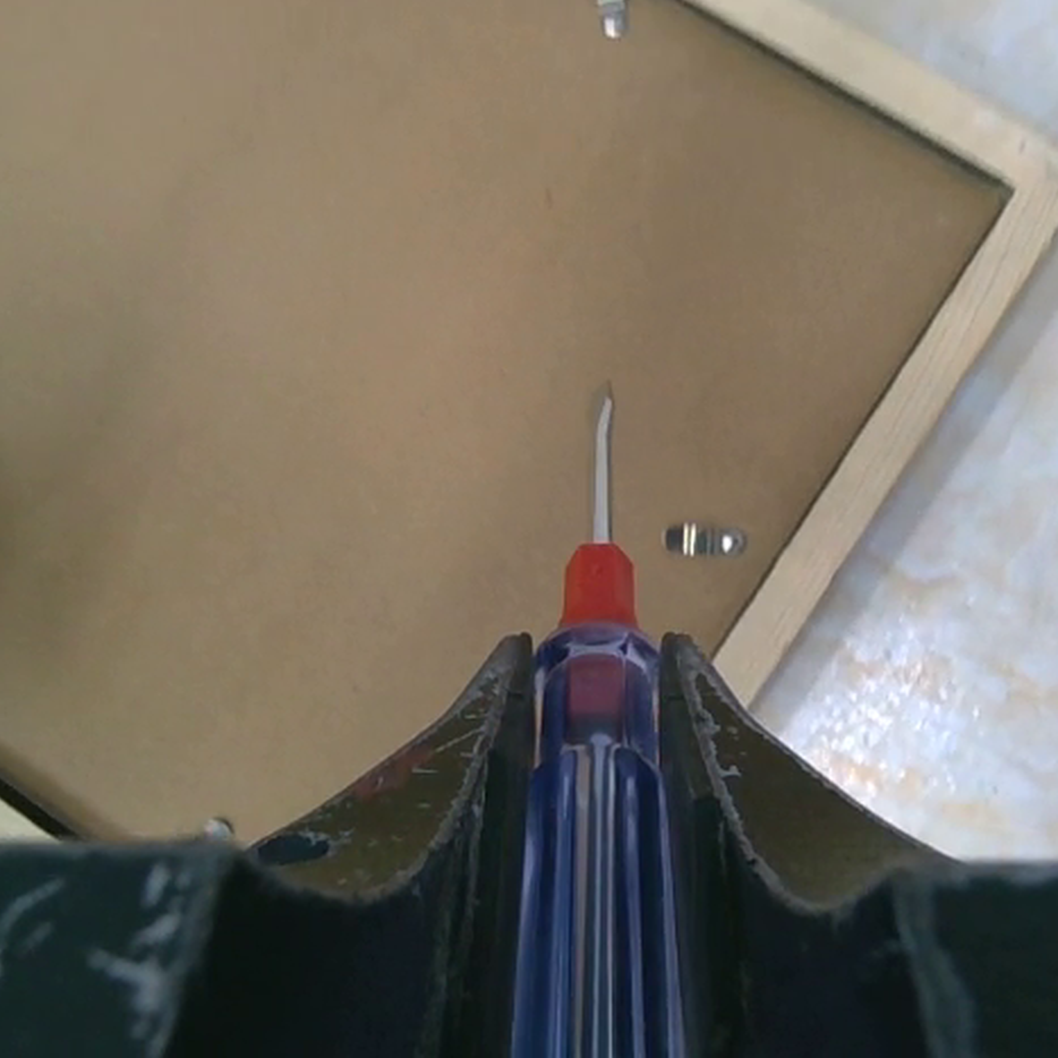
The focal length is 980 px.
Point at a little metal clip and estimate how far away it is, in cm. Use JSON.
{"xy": [705, 540], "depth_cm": 28.1}
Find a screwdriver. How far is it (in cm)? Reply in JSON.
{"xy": [594, 877], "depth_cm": 11.5}
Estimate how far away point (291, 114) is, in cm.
29.4
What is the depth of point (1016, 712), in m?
0.276
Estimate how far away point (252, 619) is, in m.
0.297
